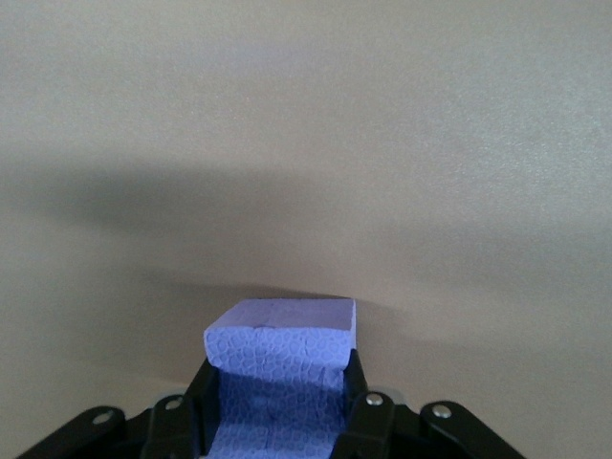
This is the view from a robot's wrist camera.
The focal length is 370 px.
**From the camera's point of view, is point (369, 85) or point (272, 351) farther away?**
Point (369, 85).

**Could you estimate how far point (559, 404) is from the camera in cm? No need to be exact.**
Approximately 19 centimetres.

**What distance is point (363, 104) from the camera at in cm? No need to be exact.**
Approximately 17 centimetres.

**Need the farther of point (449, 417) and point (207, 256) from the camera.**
Point (207, 256).

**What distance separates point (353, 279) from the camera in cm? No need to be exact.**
Approximately 19 centimetres.

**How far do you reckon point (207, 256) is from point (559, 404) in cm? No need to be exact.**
Approximately 20 centimetres.

